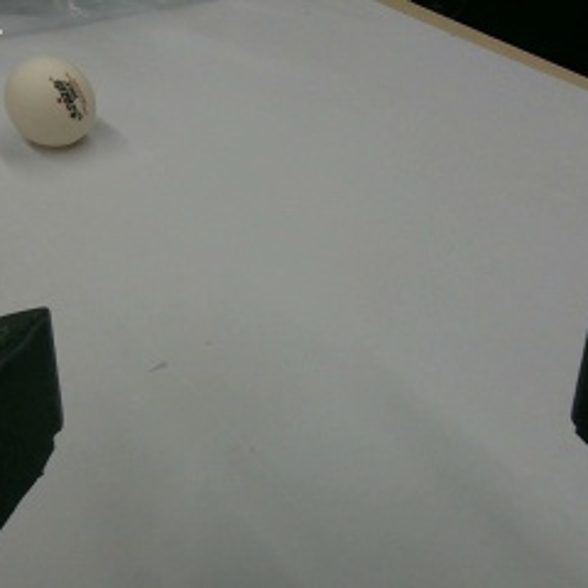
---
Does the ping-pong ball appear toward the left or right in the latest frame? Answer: left
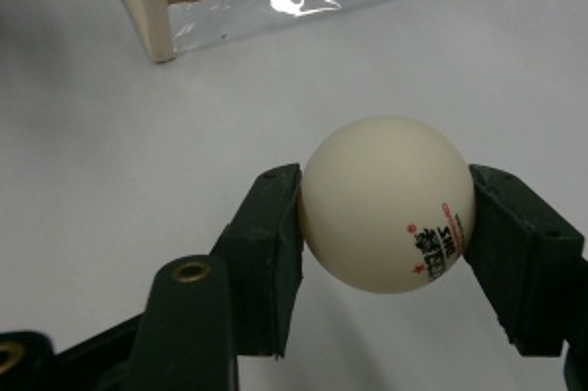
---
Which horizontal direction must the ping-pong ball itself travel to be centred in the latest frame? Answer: left
